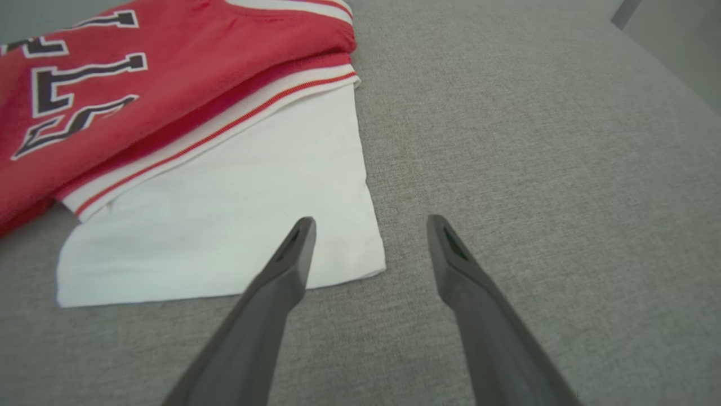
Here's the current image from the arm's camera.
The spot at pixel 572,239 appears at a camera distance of 131 millimetres.
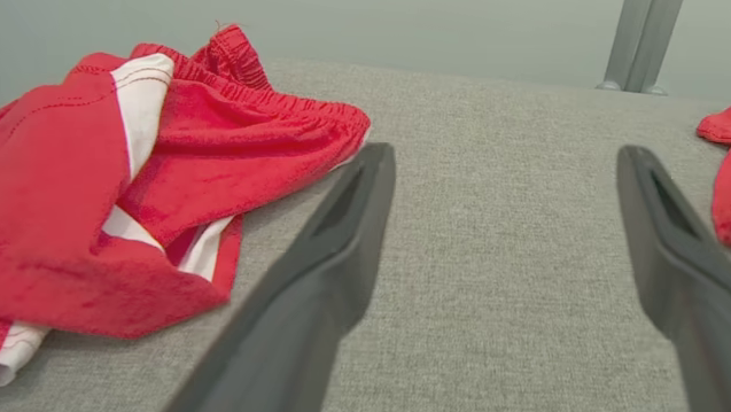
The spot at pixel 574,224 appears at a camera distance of 275 millimetres.
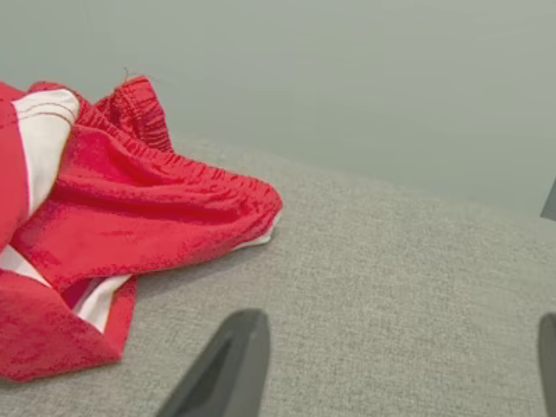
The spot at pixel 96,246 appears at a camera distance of 283 millimetres.
